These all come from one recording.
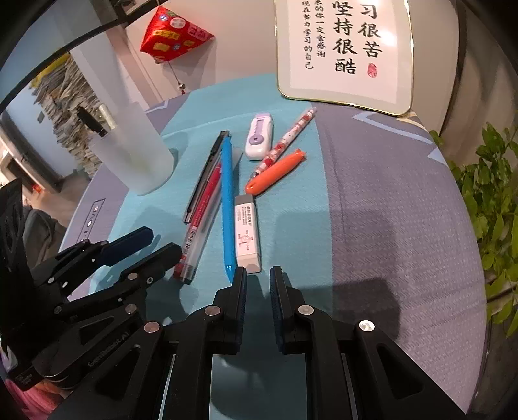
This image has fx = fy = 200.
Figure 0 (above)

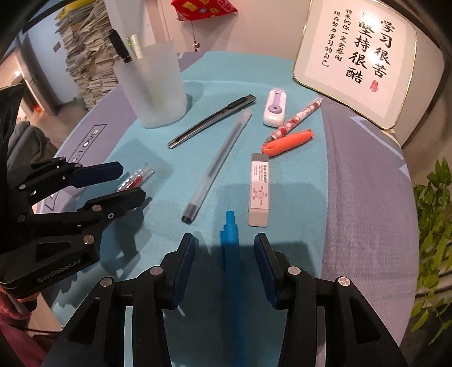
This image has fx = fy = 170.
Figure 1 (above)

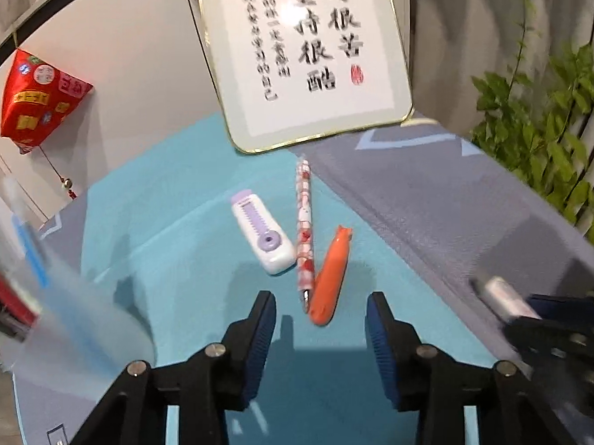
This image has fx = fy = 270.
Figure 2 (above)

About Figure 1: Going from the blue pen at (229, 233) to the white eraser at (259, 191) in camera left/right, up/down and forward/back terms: 2.4 centimeters to the right, 3.0 centimeters up and 1.4 centimeters forward.
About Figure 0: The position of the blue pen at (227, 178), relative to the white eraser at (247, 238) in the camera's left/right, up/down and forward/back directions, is 1.9 centimeters to the left, 5.0 centimeters up and 2.8 centimeters forward.
